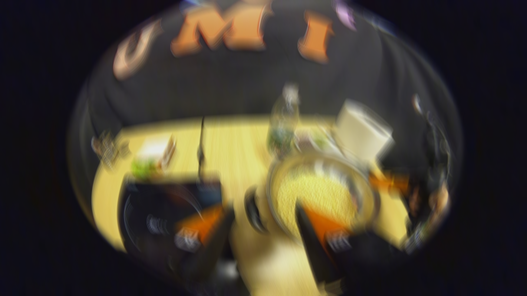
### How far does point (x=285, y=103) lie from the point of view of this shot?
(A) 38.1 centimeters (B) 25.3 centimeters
B

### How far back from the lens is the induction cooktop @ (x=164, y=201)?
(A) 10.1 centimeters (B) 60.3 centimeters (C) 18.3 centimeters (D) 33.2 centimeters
C

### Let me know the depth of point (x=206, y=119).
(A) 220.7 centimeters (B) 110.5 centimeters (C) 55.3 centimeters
C

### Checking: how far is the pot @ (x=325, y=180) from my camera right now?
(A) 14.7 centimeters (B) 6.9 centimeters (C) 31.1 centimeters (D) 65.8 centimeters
C

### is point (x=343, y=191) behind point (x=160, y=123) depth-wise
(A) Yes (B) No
B

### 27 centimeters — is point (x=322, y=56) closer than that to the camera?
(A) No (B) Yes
A

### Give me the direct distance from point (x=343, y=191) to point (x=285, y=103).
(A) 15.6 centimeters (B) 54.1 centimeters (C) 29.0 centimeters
C

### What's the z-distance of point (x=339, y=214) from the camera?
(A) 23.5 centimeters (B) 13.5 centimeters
A

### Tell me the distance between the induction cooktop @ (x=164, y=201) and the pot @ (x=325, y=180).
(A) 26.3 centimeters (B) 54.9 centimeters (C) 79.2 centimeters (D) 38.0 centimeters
D

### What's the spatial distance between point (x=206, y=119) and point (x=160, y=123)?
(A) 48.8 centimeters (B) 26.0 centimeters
B

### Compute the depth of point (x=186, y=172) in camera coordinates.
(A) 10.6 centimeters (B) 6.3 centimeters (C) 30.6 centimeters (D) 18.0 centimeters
C

